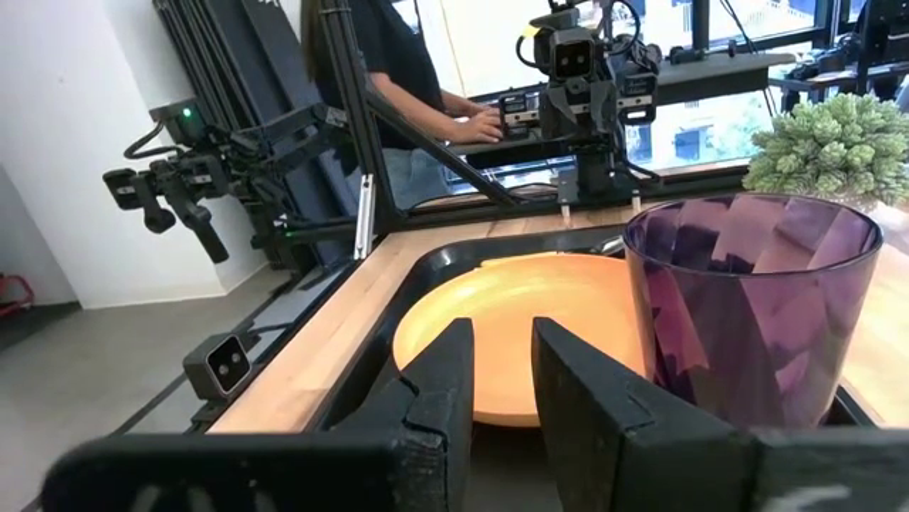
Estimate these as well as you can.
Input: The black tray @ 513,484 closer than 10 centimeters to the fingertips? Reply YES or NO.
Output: NO.
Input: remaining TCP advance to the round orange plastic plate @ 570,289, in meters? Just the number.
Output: 0.342
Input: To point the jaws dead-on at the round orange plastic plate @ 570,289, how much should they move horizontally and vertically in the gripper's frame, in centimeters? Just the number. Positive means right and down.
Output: 9.9, 14.5
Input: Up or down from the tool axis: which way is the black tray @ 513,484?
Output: down
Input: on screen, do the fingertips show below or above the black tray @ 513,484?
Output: Above.
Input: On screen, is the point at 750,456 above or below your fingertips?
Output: Below.
